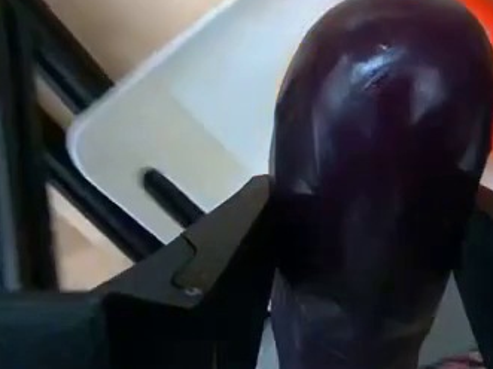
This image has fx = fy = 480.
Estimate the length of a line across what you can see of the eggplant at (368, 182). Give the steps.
Real size ≈ 3.6 cm
Edge pixels: (272, 173), (475, 192)
Apparent size = √((475 - 272)² + (192 - 173)²) = 204 px
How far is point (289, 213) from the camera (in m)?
0.089
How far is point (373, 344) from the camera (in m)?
0.093
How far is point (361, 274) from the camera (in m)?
0.086
